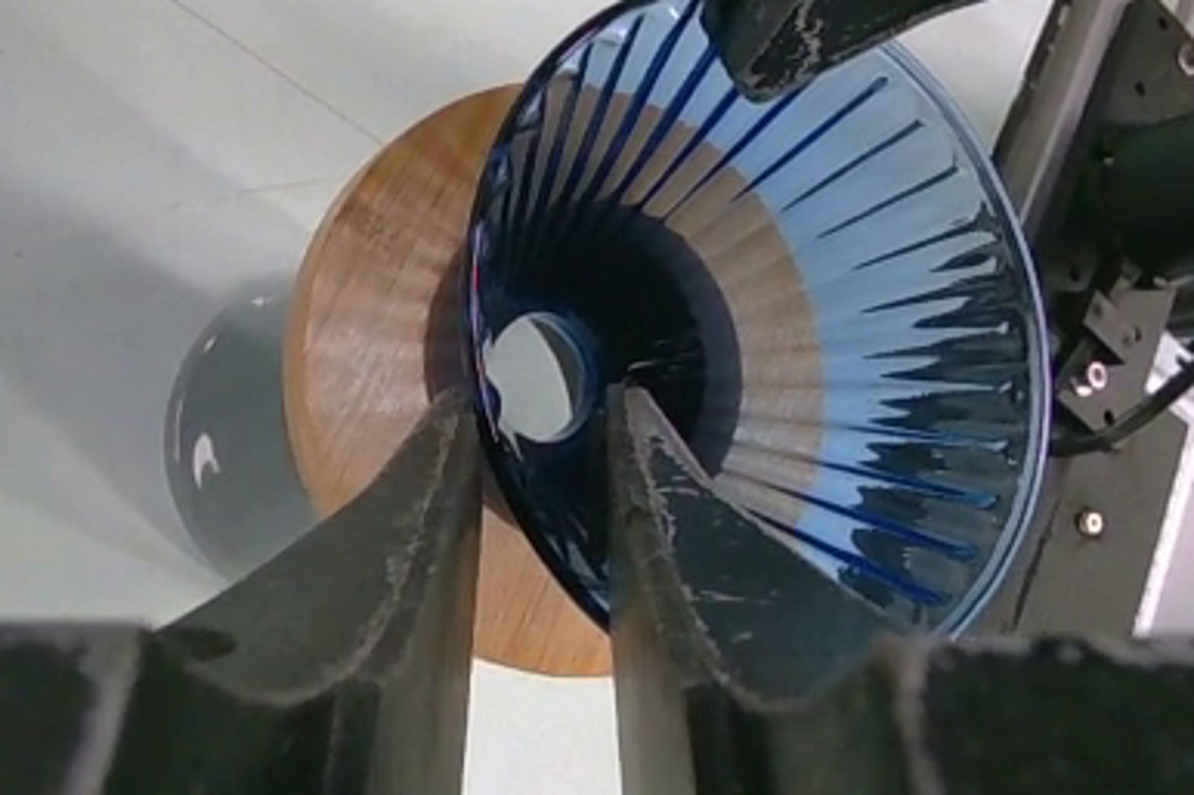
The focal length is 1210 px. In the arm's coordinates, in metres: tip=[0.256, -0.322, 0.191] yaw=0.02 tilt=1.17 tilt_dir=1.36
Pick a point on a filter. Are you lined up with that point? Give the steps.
Filter: pixel (805, 267)
Going straight down, the gripper lands at: (217, 492)
Error right in the image ≈ 0.062 m
Error up in the image ≈ 0.030 m
Image right, in the arm's axes = (cos(yaw), sin(yaw)) = (cos(0.02), sin(0.02)) = (1.000, 0.020)
Image up, in the arm's axes = (-sin(yaw), cos(yaw)) = (-0.020, 1.000)
Move = error right × image right + error up × image up = 0.062 × (1.000, 0.020) + 0.030 × (-0.020, 1.000) = (0.061, 0.031) m
Goal = tip + move = (0.256, -0.322) + (0.061, 0.031) = (0.317, -0.291) m
Length of the move = √(0.061² + 0.031²) = 0.068 m
Lined up (within 0.02 m)? 0.068 ≥ 0.02, so no
